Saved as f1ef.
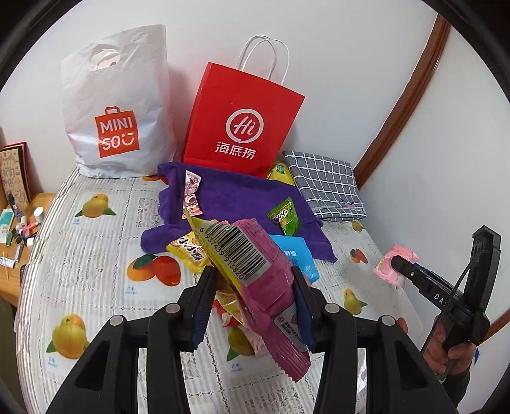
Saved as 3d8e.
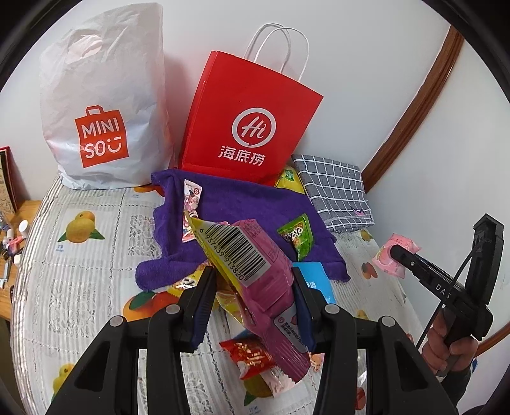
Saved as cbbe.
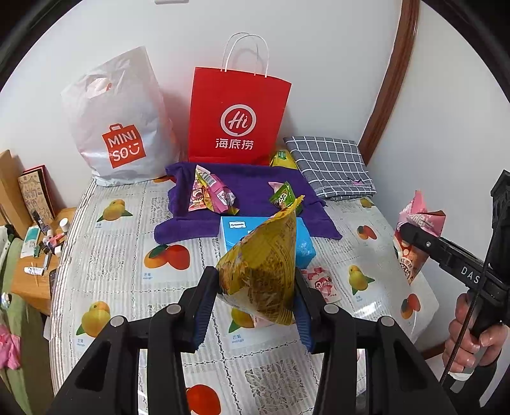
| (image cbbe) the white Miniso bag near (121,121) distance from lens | 11.6 inches |
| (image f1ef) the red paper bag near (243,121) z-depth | 15.0 inches |
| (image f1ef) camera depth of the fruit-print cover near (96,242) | 9.4 inches |
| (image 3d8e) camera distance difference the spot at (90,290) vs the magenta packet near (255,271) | 3.2 inches |
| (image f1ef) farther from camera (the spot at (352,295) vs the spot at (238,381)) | the spot at (352,295) |
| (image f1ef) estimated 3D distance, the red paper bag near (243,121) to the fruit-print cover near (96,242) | 14.4 inches |
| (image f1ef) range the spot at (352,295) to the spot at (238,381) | 11.8 inches |
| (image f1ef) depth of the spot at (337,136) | 23.6 inches |
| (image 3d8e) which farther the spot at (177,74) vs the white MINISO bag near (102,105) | the spot at (177,74) |
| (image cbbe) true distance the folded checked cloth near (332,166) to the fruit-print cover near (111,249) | 25.5 inches |
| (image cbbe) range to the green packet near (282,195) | 16.7 inches |
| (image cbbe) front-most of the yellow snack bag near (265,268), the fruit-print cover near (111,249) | the yellow snack bag |
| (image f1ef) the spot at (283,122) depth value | 16.1 inches |
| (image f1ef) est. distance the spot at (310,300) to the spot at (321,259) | 14.1 inches |
